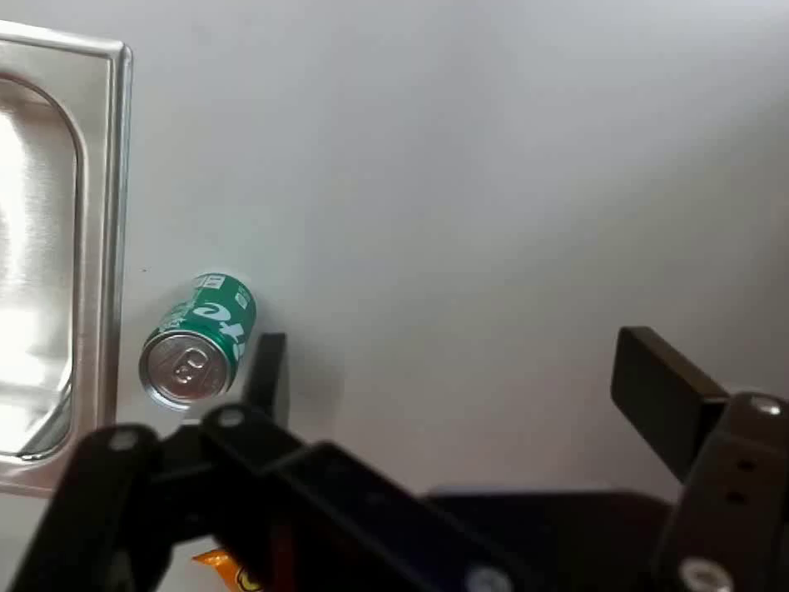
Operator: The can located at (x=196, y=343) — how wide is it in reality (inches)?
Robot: about 2.1 in
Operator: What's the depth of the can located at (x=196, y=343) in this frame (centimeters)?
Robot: about 35.5 cm
